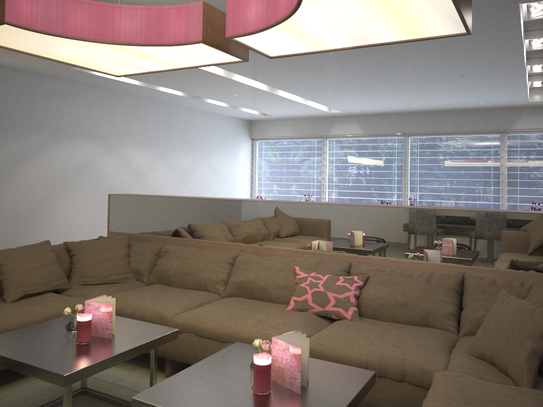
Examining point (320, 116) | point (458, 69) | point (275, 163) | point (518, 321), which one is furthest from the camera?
point (275, 163)

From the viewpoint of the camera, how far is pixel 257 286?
9.93ft

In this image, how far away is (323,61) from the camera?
527 cm

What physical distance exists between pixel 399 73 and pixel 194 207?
3439 mm

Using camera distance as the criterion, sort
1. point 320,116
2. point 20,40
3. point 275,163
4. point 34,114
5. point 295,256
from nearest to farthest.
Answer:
point 20,40
point 295,256
point 34,114
point 320,116
point 275,163

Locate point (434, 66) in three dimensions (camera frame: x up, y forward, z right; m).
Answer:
(1.58, 5.40, 1.88)

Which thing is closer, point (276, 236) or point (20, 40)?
point (20, 40)

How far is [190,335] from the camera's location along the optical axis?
2.70 metres

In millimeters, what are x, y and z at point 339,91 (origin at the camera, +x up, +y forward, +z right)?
(1688, 7089, 1026)

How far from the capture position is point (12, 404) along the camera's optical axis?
2510 mm

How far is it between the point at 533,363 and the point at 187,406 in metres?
1.33

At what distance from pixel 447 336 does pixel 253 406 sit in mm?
1234

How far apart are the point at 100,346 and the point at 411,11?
201 cm

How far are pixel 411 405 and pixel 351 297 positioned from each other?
27.2 inches

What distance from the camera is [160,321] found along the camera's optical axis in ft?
9.18

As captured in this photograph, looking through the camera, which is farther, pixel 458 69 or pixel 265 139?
pixel 265 139

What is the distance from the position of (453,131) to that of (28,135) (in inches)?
281

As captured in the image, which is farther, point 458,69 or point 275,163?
point 275,163

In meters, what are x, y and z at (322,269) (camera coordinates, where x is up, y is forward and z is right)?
(-0.40, 2.93, 0.31)

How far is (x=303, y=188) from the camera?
1058cm

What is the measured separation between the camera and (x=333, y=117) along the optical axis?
1000 cm

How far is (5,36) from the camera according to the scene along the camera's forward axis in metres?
2.51

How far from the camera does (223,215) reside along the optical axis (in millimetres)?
3600
